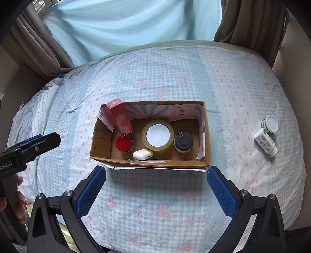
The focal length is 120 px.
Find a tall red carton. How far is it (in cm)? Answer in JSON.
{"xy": [120, 116], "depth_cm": 31.3}
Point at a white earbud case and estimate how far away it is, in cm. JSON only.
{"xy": [142, 154], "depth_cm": 32.3}
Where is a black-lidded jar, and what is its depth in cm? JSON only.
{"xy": [183, 141], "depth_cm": 31.3}
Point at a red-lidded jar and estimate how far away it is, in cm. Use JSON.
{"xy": [123, 143], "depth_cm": 35.0}
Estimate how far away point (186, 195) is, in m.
0.308
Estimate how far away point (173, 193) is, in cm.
31.6
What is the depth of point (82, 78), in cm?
59.0
